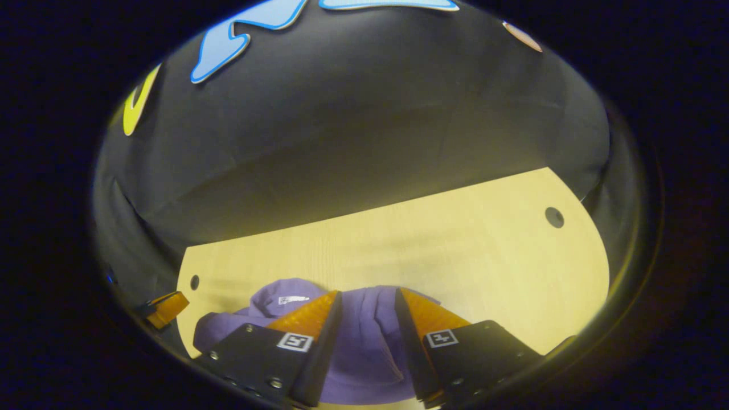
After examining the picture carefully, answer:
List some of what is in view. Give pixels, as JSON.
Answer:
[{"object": "shirt", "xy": [364, 347]}]

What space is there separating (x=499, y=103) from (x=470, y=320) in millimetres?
358

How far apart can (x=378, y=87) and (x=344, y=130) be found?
0.249ft

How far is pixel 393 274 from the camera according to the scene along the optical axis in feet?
0.821

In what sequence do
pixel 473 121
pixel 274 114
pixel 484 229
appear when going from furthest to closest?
pixel 484 229
pixel 473 121
pixel 274 114

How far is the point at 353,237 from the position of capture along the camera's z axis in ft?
1.030

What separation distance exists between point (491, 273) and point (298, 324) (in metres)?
0.257

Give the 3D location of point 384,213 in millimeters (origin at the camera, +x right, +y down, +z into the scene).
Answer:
(35, 9, 334)

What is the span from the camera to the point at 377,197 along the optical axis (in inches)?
12.78

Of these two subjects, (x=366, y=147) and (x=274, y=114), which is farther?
(x=366, y=147)

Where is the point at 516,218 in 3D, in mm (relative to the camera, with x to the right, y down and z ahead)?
(276, 18, 250)

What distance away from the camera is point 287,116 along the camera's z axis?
184 mm

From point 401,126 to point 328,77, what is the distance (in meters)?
0.118

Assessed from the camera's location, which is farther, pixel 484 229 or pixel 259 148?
pixel 484 229

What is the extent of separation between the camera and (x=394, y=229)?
306 millimetres

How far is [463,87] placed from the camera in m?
0.164

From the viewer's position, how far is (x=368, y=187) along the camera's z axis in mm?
301

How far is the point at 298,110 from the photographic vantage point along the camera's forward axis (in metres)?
0.180
